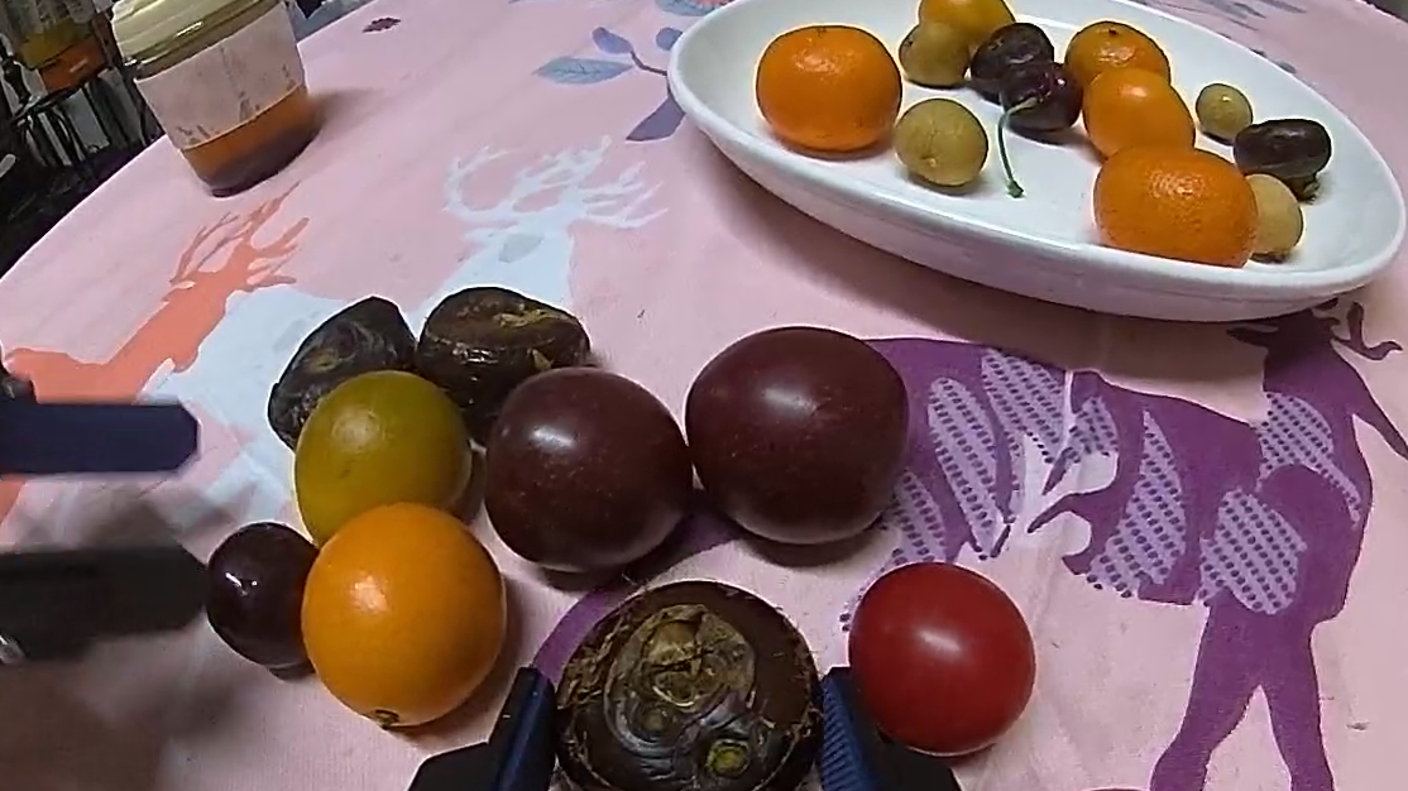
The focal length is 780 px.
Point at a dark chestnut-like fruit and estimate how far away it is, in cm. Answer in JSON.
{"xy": [588, 461], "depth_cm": 13.3}
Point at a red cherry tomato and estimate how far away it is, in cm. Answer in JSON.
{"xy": [938, 645], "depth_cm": 10.8}
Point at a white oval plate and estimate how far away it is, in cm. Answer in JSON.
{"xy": [1037, 245], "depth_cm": 14.0}
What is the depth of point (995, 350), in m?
0.17
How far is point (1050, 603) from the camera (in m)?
0.13
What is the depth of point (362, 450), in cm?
14.0
